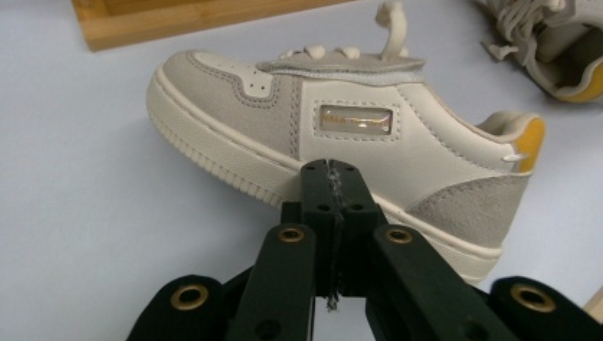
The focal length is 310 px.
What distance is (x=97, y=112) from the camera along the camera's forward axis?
0.593 feet

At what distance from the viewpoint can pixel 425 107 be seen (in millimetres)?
116

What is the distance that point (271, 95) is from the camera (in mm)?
121

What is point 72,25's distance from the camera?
0.22 m

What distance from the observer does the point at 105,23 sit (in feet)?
0.69

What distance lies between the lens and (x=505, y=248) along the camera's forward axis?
0.17 meters

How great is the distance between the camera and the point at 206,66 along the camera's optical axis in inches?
5.05

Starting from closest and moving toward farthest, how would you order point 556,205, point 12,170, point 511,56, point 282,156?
point 282,156 < point 12,170 < point 556,205 < point 511,56

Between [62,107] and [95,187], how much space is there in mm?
62

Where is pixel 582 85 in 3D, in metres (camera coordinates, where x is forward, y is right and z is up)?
(0.223, 0.202, 0.061)

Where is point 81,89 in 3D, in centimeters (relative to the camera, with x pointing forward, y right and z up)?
(18.9, -13.4, 4.9)

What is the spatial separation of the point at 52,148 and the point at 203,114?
0.352ft

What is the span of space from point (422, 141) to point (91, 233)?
151mm

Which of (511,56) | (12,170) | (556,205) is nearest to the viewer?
(12,170)

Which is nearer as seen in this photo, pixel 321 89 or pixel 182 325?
pixel 182 325

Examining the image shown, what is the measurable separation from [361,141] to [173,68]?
8.2 cm

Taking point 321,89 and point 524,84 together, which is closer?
point 321,89

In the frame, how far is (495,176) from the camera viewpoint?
0.11 metres

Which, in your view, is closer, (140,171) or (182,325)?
(182,325)

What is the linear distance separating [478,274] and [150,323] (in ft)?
0.36

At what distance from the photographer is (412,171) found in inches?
4.65

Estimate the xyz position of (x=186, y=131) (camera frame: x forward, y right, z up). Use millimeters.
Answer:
(117, -43, 15)

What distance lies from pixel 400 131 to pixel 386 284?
0.07 metres
